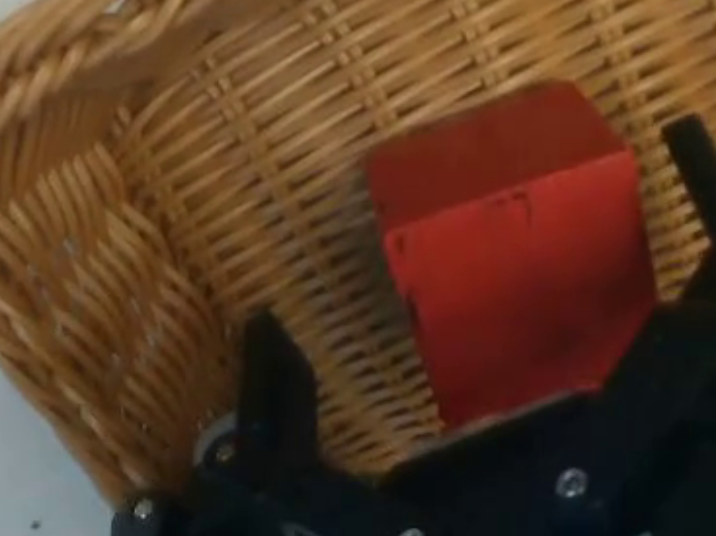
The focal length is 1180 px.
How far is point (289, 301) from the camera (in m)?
0.30
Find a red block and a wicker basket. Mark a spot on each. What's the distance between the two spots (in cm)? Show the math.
Red block: pixel (510, 213), depth ≈ 22.8 cm
Wicker basket: pixel (129, 172), depth ≈ 28.1 cm
Gap across the image ≈ 8.2 cm
Depth gap = 28.1 − 22.8 = 5.3 cm
Distance = √(gap across the image² + depth gap²) = √(8.2² + 5.3²) = 9.8 cm
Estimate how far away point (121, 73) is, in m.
0.24
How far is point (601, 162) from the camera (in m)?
0.22
